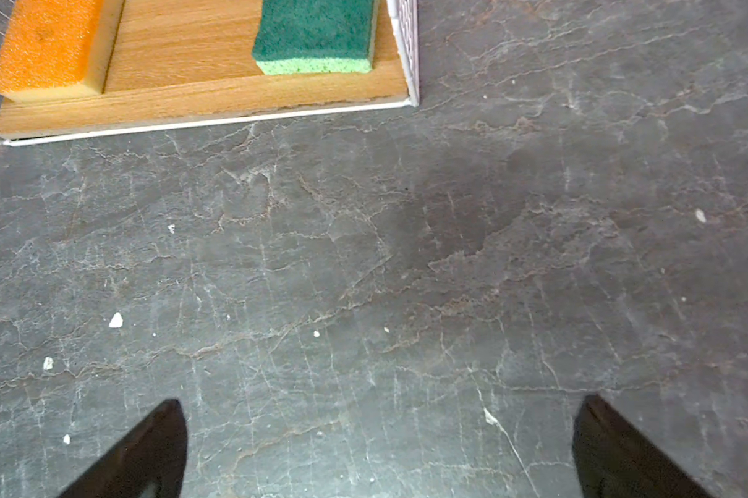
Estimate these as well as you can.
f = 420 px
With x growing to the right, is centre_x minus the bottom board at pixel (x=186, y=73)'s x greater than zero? yes
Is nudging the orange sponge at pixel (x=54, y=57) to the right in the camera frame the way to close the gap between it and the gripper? yes
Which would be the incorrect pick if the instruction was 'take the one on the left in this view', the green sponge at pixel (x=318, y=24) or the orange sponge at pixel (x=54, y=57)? the green sponge
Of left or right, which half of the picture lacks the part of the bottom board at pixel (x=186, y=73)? right
